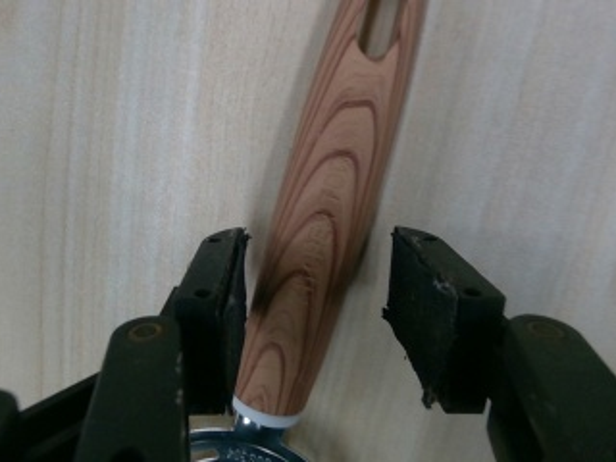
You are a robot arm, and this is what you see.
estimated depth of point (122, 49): 107 millimeters
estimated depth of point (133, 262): 120 millimeters
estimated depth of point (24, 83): 108 millimeters
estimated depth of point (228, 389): 73 millimeters
